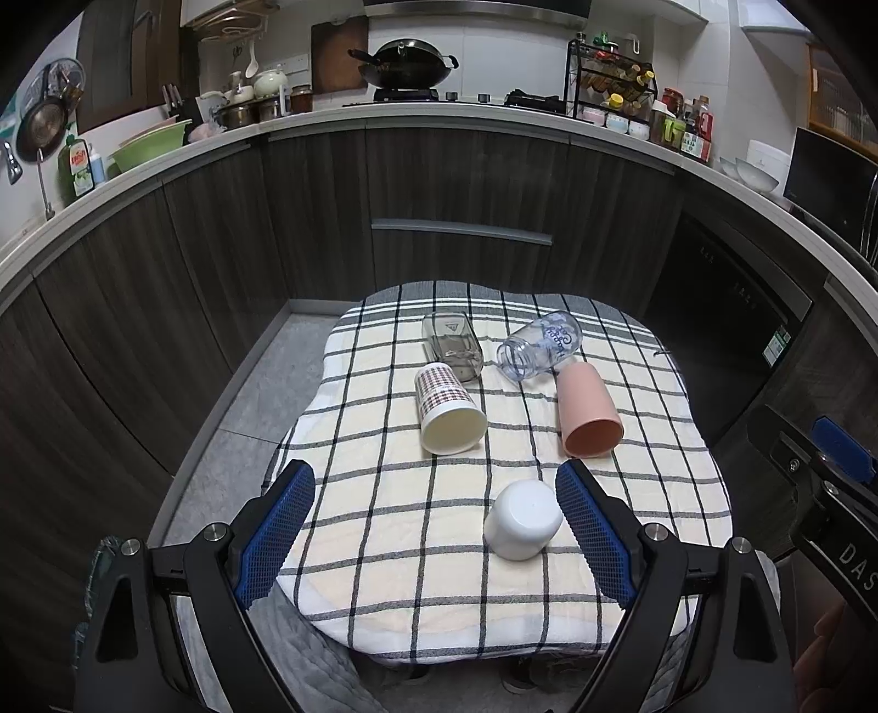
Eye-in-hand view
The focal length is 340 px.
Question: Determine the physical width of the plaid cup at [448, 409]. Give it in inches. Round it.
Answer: Around 3 in, I'd say.

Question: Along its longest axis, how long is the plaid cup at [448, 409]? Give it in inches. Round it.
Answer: Around 4 in long.

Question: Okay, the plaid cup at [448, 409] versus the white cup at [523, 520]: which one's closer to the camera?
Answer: The white cup.

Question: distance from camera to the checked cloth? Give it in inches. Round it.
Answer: 11 in, roughly.

